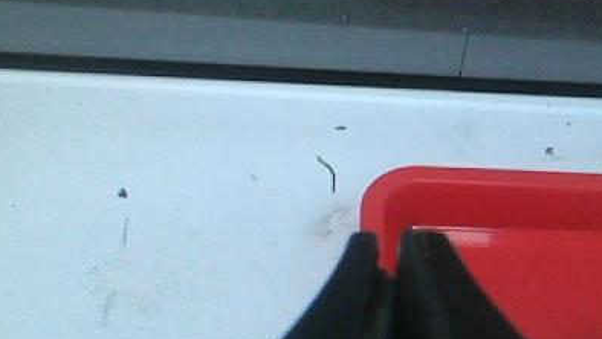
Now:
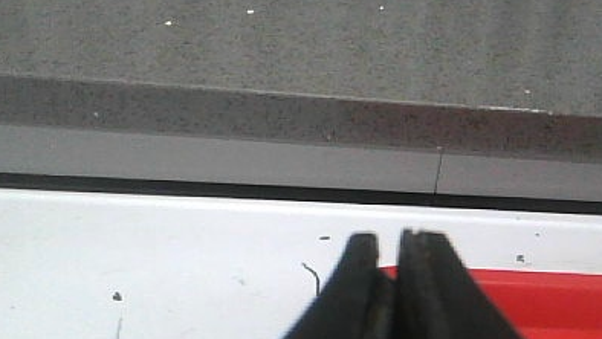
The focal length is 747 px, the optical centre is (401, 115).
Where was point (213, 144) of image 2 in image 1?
[217, 23]
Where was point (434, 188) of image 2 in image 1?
[460, 71]
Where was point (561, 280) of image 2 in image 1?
[594, 182]
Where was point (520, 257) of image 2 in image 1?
[548, 149]
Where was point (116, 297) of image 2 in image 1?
[122, 194]
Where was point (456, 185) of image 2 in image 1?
[483, 67]
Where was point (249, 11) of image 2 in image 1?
out of view
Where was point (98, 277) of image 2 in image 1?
[101, 172]
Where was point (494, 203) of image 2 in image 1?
[523, 86]
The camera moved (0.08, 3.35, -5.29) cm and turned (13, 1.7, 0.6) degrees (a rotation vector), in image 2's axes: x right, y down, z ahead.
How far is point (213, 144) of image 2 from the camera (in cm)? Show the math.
Same point in image 1: (217, 23)
Lens distortion: small
Without the rotation = (217, 23) rotated by (-13, -1.7, -0.6) degrees = (194, 195)
Shift in y = 195 - 144 = 51 px
Pixels from centre = 195 - 115 = 80 px
Depth = (focal length · move down - pixels from centre · move ahead) / shift = (747 · 3.35 - 80 · (-5.29)) / 51 = (2502.45 - (-423.2)) / 51 = 2925.65 / 51 = 57.4 cm
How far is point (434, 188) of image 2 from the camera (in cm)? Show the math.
Same point in image 1: (460, 71)
Lens distortion: small
Without the rotation = (460, 71) rotated by (-13, -1.7, -0.6) degrees = (439, 241)
Shift in y = 241 - 188 = 53 px
Pixels from centre = 241 - 115 = 126 px
Depth = (focal length · move down - pixels from centre · move ahead) / shift = (747 · 3.35 - 126 · (-5.29)) / 53 = (2502.45 - (-666.54)) / 53 = 3168.99 / 53 = 59.8 cm
